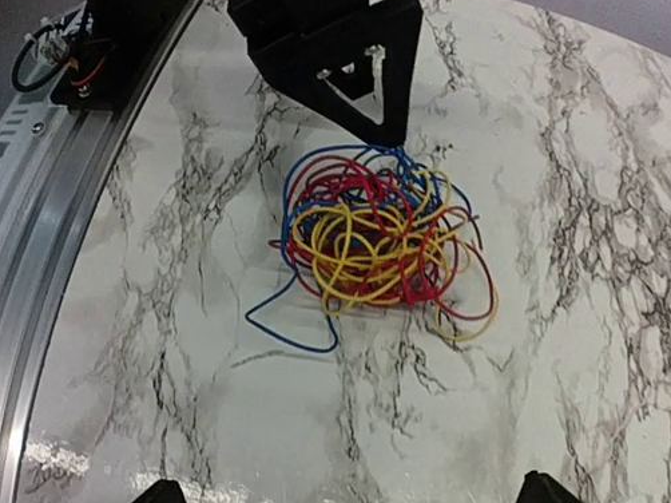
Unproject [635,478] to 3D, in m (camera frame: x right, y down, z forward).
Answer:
(0.180, 0.134, 0.212)

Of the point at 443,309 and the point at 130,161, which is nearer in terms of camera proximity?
the point at 443,309

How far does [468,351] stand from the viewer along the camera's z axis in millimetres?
243

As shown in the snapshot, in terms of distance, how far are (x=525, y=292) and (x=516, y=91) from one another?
185 mm

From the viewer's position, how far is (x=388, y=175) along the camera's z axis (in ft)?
0.949

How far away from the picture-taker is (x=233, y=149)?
295 millimetres

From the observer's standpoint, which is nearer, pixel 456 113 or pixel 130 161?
pixel 130 161

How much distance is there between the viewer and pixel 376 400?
227mm

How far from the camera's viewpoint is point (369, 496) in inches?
8.02

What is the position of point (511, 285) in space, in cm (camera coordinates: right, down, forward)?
(10.6, 2.0, 26.5)

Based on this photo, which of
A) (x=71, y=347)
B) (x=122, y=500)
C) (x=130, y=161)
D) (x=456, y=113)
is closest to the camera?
(x=122, y=500)

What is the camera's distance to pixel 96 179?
27.7 cm

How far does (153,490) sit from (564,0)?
619mm

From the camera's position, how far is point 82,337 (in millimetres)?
228

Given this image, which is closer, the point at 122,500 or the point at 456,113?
the point at 122,500

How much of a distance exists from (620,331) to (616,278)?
0.125 ft

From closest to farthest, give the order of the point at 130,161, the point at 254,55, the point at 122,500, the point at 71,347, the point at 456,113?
the point at 254,55 → the point at 122,500 → the point at 71,347 → the point at 130,161 → the point at 456,113

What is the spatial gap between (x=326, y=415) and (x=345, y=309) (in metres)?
0.057

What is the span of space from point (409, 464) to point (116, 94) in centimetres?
31.4

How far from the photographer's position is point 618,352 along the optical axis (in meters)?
0.249

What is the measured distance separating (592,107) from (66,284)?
0.432m

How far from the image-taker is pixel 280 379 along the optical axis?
228 mm

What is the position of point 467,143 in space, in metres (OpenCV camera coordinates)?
(0.094, -0.078, 0.315)
